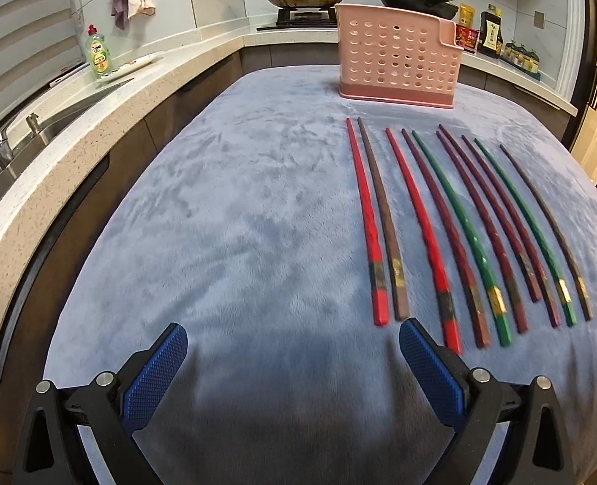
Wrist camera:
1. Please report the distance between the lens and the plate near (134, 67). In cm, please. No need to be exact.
42 cm
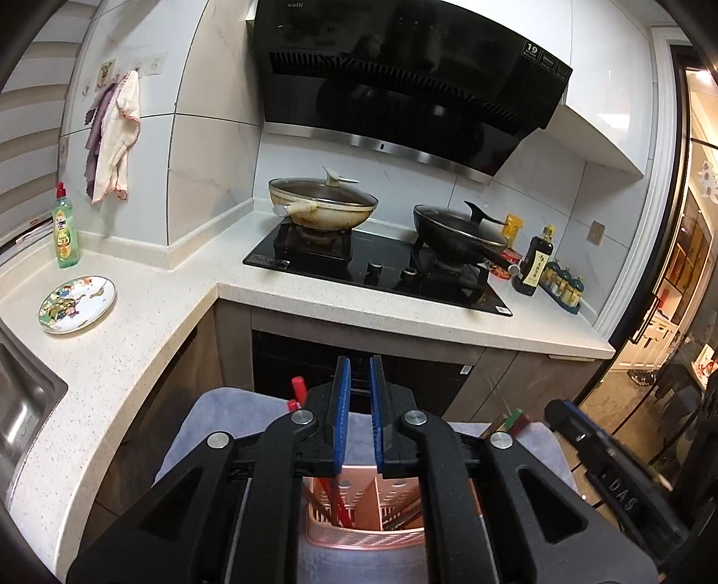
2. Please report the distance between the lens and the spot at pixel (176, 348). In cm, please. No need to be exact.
40 cm
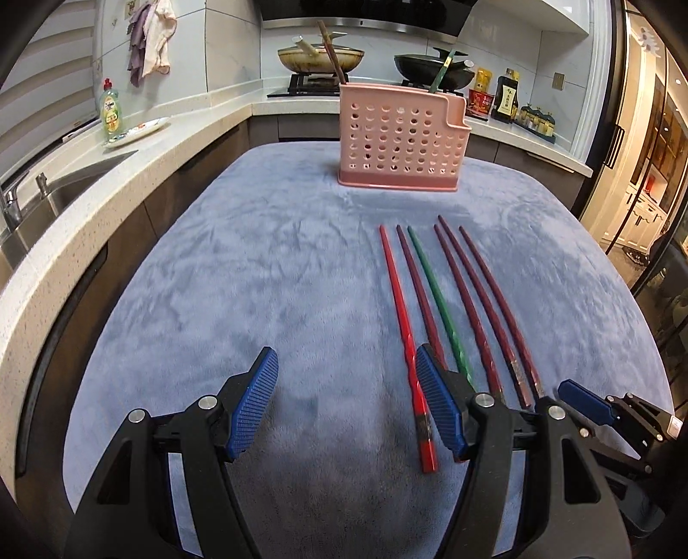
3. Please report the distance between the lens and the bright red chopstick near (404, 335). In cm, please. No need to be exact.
19 cm
